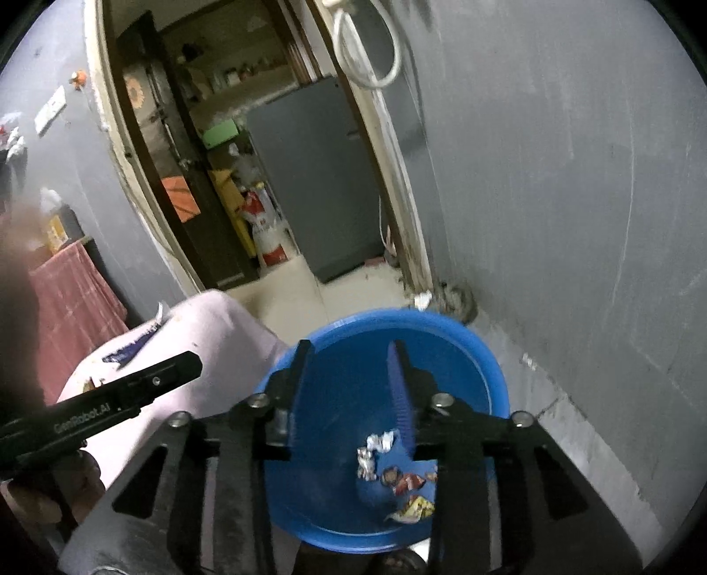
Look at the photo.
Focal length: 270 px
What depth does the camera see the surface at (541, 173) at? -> 357 mm
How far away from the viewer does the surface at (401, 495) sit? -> 328 mm
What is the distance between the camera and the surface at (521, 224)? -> 476 mm
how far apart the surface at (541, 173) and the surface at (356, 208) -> 841 mm
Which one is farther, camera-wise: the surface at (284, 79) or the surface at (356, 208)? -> The surface at (284, 79)
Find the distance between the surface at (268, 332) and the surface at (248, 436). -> 383 mm
